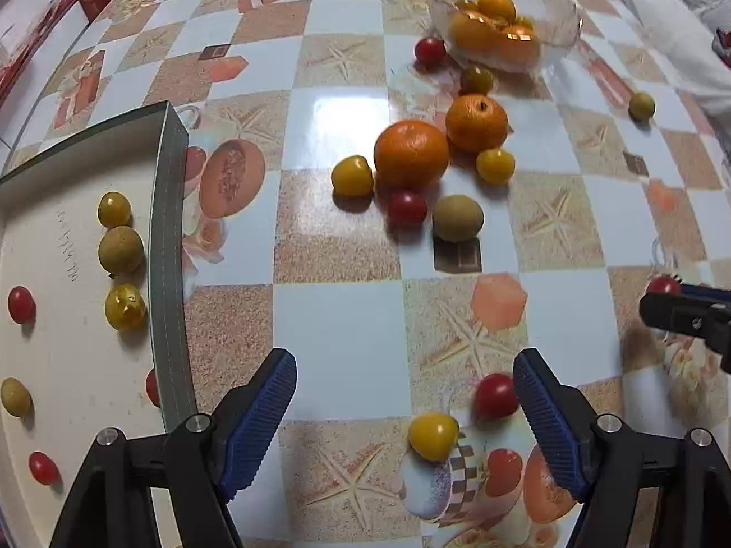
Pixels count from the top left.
Tell me if the large orange at (412, 150) is wider than 3 inches. (yes/no)

no

ok so the large orange at (412, 150) and the red cherry tomato at (496, 400), which one is further away from the camera in this shot

the large orange

Measure the large orange at (412, 150) to the red cherry tomato at (496, 400), straight line.

4.8 inches

